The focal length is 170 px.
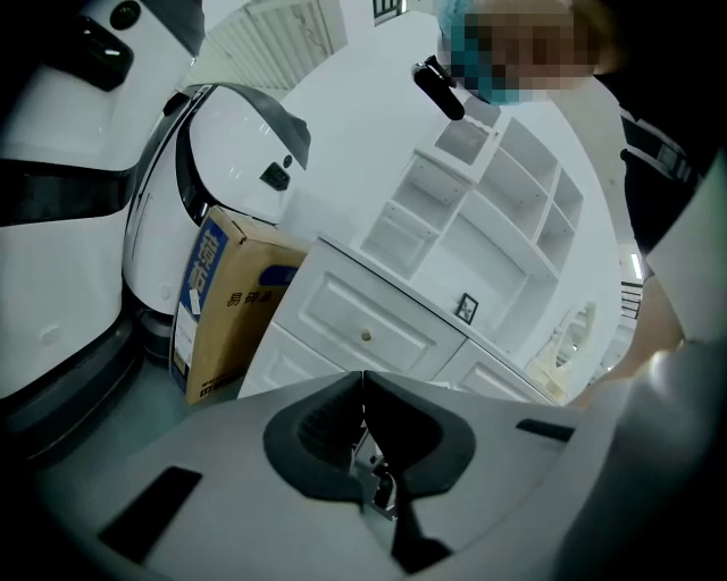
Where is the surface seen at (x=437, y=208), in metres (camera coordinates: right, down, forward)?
(0.431, -0.464, 0.898)

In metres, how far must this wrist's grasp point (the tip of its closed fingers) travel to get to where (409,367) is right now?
0.30

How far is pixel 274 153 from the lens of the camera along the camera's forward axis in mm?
481

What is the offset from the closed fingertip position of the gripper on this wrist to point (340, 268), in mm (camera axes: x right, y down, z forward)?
(-56, -94, 239)

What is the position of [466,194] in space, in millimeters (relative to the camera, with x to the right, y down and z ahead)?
(464, -424, 653)

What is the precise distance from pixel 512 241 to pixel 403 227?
61.7cm

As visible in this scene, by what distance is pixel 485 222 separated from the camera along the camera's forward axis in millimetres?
793

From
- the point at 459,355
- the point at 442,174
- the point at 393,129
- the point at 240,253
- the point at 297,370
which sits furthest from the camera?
the point at 393,129

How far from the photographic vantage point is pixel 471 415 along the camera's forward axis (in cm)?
4.6

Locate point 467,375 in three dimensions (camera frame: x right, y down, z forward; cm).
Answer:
(25.1, 21.2, 35.2)

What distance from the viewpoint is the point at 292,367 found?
0.39 metres

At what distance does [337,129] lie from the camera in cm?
90.7

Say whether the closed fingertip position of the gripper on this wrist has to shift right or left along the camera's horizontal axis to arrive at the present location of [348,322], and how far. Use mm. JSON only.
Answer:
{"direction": "left", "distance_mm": 41}

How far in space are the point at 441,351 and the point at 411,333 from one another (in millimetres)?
86

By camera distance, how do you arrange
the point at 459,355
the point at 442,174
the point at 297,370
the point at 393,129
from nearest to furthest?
1. the point at 459,355
2. the point at 297,370
3. the point at 442,174
4. the point at 393,129

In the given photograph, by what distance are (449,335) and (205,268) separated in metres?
0.57

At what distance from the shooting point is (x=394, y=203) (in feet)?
2.25

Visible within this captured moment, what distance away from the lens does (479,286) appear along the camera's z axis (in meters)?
0.95

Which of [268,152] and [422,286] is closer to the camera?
[268,152]

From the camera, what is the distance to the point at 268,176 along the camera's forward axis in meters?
0.53

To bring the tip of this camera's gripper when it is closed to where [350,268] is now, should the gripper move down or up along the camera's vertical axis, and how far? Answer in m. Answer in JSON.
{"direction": "up", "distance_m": 0.094}

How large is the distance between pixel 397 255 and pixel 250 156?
0.82m

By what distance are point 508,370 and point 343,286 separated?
46.9 cm

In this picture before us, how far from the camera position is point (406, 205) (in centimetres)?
91.4

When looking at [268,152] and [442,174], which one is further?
[442,174]

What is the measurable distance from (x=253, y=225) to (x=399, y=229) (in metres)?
0.76

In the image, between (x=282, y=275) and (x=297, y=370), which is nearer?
(x=297, y=370)
